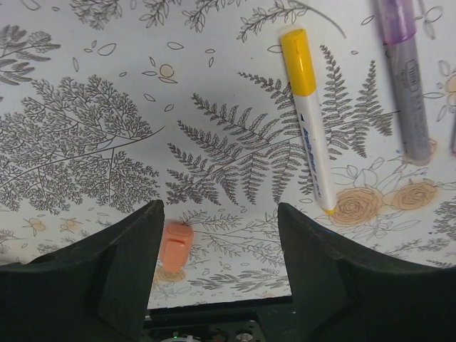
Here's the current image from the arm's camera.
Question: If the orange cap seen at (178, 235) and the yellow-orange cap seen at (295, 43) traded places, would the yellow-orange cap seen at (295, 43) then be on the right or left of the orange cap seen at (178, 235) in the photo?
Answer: Left.

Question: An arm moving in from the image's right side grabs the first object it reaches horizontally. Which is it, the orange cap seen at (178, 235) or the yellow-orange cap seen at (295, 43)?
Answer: The yellow-orange cap.

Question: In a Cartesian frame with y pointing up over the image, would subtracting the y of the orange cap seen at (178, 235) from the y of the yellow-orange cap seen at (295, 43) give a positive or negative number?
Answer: Positive.

